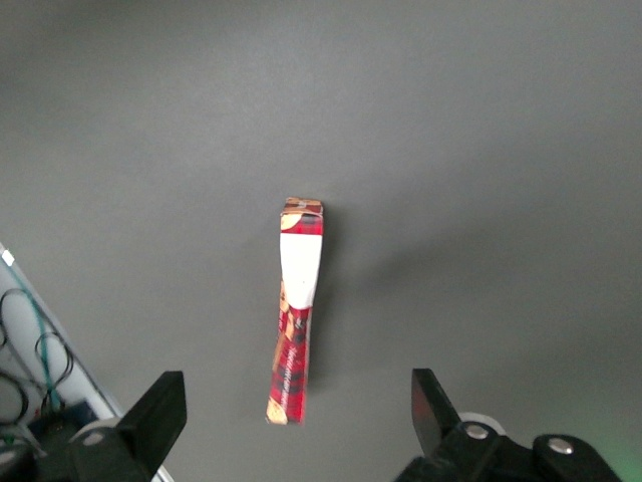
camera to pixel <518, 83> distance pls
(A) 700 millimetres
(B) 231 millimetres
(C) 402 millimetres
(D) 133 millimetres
(C) 402 millimetres
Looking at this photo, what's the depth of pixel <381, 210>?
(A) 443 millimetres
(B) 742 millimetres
(A) 443 millimetres
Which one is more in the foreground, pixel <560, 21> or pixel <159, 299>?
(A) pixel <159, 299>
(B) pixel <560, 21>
(B) pixel <560, 21>
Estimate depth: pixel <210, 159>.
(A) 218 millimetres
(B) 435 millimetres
(B) 435 millimetres
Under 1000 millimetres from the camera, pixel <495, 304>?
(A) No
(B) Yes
(B) Yes
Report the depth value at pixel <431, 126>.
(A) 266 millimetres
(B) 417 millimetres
(B) 417 millimetres
